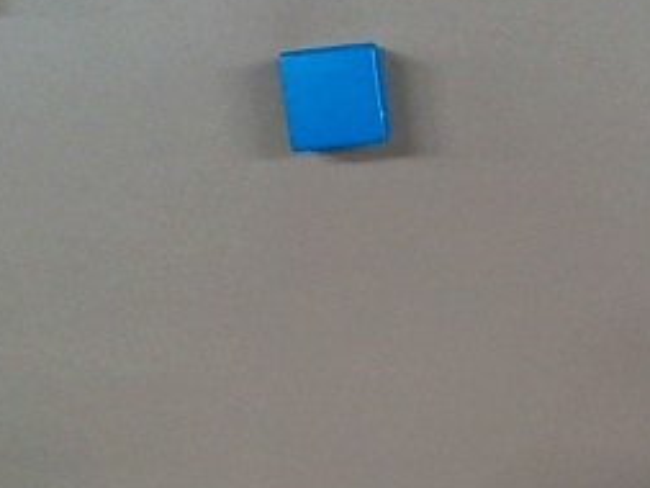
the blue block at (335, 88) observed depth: 50.5 centimetres
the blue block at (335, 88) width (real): 5.1 centimetres
